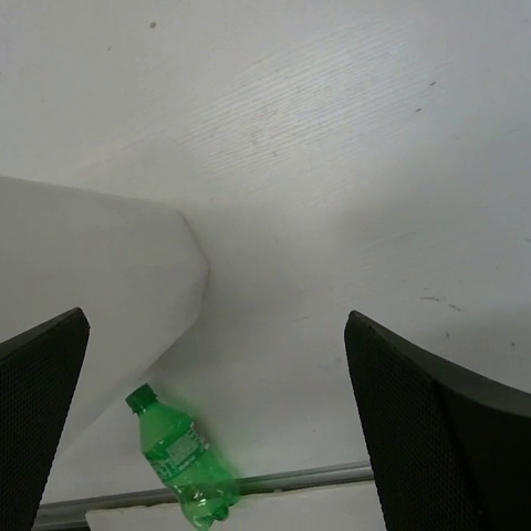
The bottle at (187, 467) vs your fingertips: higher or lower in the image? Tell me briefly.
In the image, the bottle at (187, 467) appears lower than the fingertips.
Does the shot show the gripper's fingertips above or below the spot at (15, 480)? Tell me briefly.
The gripper's fingertips appear above the spot at (15, 480) in the shot.
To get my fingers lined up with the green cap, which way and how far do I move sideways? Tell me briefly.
9.2 cm to the left.
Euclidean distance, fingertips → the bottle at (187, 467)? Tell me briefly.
Roughly 34.5 cm.
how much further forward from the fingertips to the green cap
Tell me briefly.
Approx. 10.9 cm.
